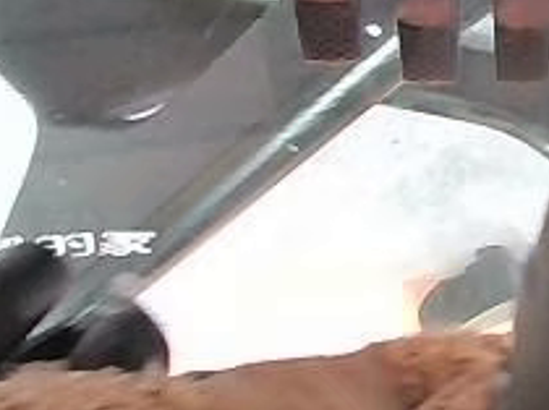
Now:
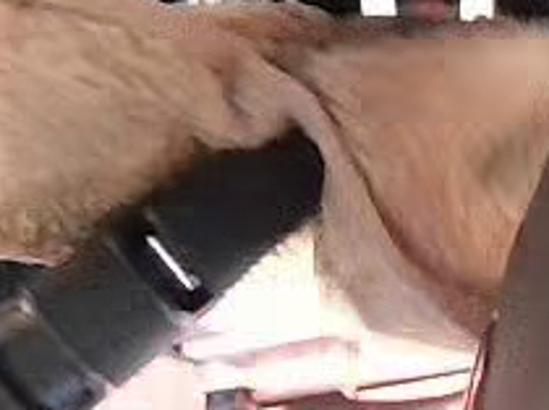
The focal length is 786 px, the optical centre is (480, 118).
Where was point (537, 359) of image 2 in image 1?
on the gripper
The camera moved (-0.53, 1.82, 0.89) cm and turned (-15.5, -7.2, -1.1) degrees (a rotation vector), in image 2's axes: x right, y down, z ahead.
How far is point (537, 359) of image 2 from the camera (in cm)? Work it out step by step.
Same point in image 1: it moves with the camera, so can't triangulate
Depth ~ 8.3 cm
